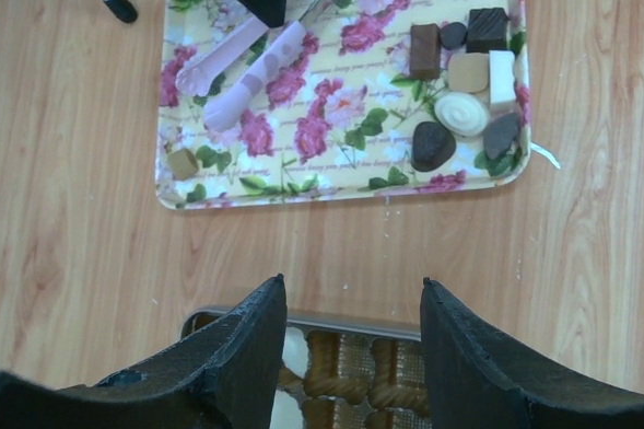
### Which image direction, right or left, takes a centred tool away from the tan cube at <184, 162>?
Right

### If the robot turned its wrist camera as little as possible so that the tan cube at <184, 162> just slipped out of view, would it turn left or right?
Right

